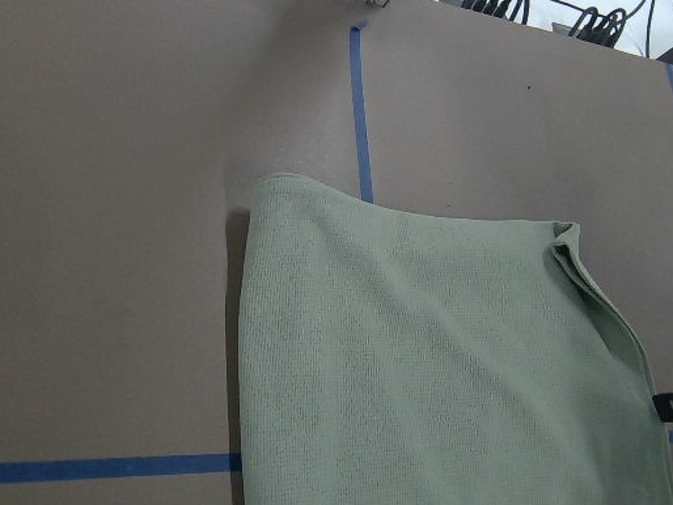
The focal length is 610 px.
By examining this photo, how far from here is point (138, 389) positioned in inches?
13.92

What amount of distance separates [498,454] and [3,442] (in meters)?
0.313

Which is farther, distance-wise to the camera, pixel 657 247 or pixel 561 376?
pixel 657 247

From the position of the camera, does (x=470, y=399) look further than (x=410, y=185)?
No

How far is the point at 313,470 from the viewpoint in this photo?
14.69 inches

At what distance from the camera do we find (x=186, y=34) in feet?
1.469

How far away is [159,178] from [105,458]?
17.6cm

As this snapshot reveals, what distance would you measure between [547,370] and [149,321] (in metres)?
0.299

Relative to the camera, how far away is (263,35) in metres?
0.476

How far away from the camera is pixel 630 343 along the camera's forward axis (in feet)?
1.706

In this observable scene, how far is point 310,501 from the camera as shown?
1.202 ft

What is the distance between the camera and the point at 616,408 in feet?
1.566

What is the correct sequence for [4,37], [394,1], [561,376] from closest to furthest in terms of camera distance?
1. [4,37]
2. [561,376]
3. [394,1]

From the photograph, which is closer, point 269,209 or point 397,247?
point 269,209

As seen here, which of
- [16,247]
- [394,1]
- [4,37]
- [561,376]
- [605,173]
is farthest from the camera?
[605,173]

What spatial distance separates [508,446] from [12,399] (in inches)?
12.69

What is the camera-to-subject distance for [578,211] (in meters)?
0.556

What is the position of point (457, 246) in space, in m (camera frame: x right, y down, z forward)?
(0.095, -0.005, 0.482)

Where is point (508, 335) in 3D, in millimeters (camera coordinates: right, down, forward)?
(132, 64, 473)

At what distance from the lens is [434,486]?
407 mm

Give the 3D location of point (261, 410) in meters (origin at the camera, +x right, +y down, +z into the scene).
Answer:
(-0.046, 0.095, 0.371)

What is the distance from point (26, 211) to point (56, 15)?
0.148 metres

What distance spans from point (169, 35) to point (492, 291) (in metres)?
0.313
